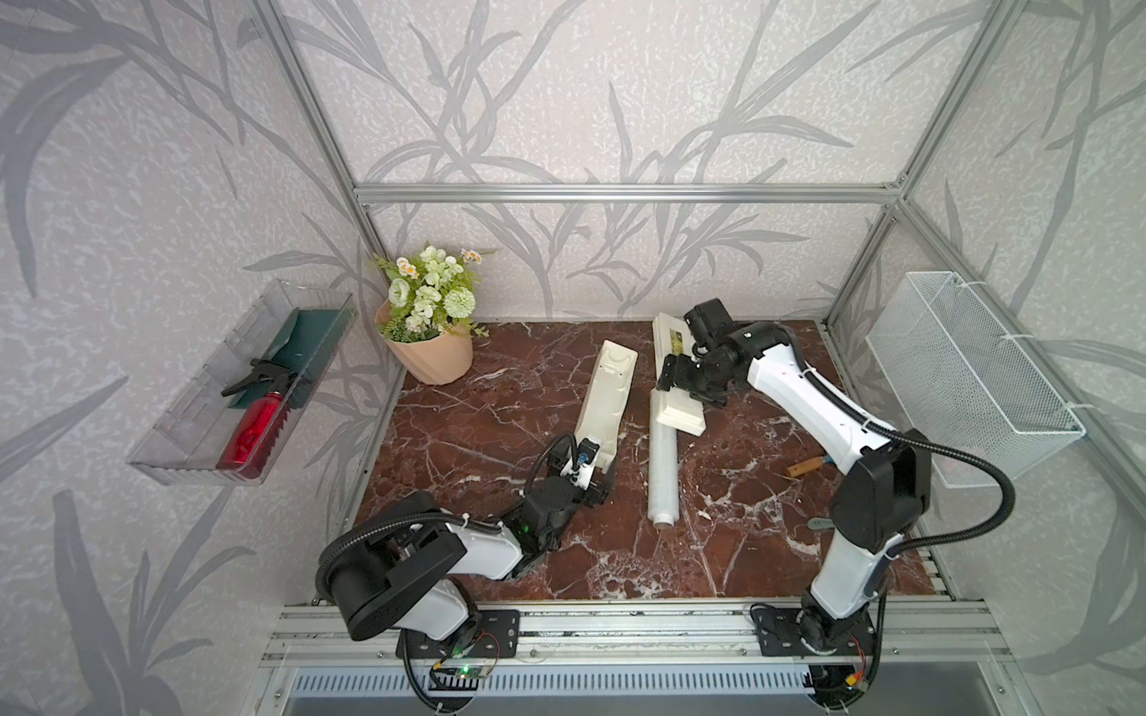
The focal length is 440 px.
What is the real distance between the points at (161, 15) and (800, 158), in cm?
105.8
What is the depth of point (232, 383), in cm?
65.2
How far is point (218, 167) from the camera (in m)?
0.65
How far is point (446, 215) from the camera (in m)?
1.02
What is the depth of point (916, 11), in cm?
73.7
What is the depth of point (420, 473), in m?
0.95
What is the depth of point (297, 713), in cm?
70.2
